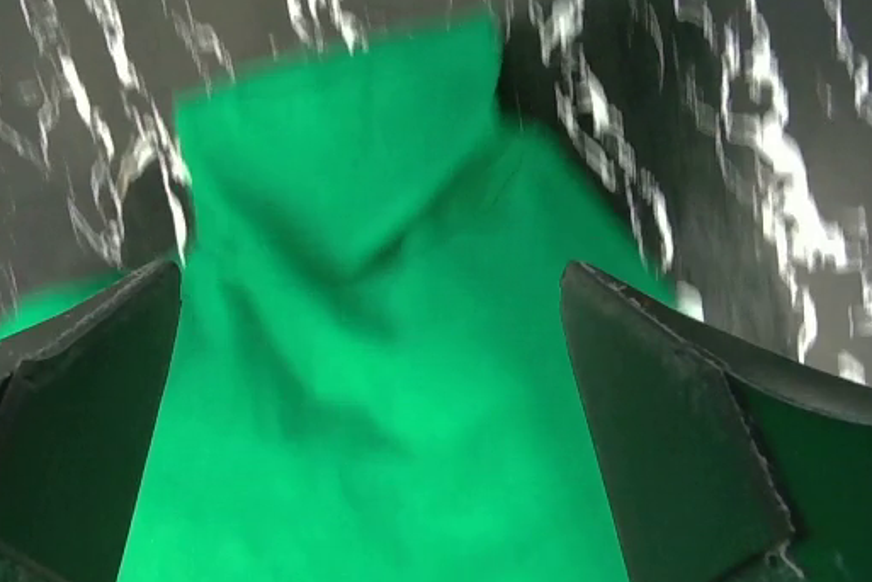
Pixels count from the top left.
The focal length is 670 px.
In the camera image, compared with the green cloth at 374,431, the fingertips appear higher.
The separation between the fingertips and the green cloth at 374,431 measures 20.4 cm.
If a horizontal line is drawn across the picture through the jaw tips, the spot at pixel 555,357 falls below it.
